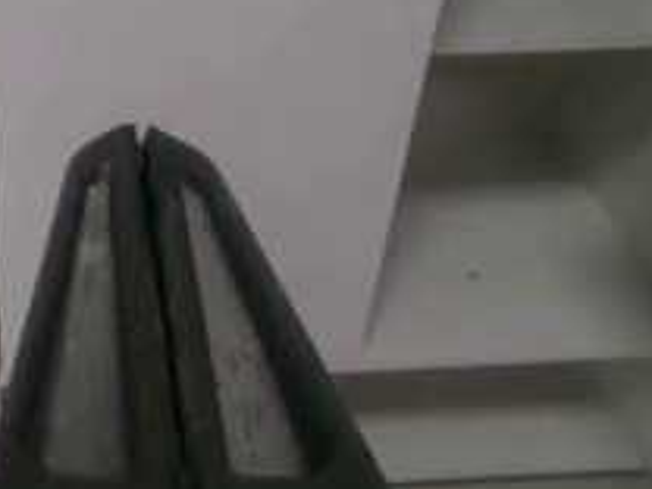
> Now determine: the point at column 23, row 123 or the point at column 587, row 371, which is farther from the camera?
The point at column 587, row 371
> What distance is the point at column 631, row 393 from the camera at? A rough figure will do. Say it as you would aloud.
Seventy-nine centimetres
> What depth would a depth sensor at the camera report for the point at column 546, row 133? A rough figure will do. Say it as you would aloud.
Eighty-six centimetres
